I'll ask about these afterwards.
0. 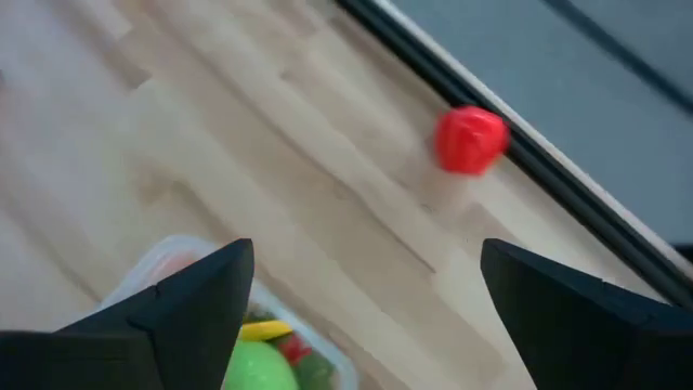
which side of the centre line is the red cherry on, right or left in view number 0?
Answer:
right
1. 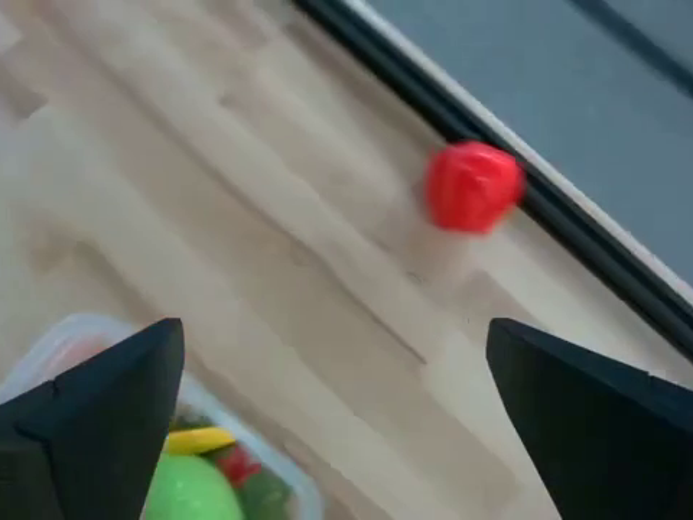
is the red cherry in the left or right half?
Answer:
right
